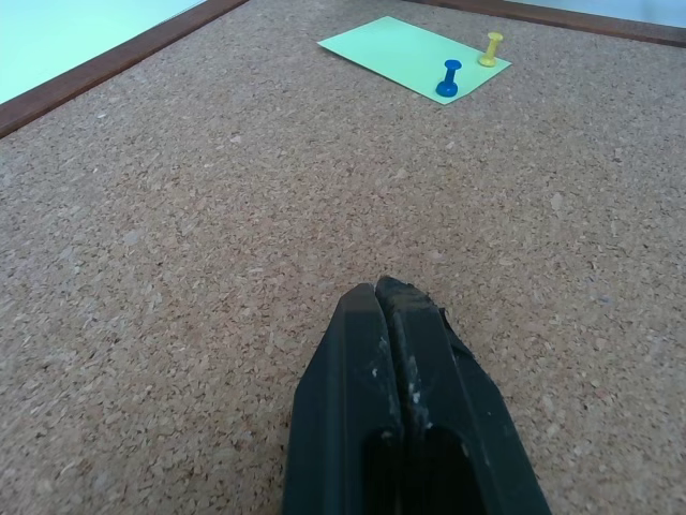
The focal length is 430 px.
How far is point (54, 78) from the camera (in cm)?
17.7
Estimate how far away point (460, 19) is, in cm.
22.5
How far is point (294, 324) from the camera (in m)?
0.10
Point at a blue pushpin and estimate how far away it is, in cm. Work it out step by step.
Position in the image: (449, 78)
Opposite edges: (445, 95), (452, 60)
Span in pixels = √((452 − 445)² + (95 − 60)²) = 36 px
Actual span ≈ 1.4 cm
Distance = focal length × actual span ÷ span in pixels = 430 × 1.4 ÷ 36 = 16.7 cm
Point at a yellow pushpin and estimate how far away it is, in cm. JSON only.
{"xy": [492, 45], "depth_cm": 18.5}
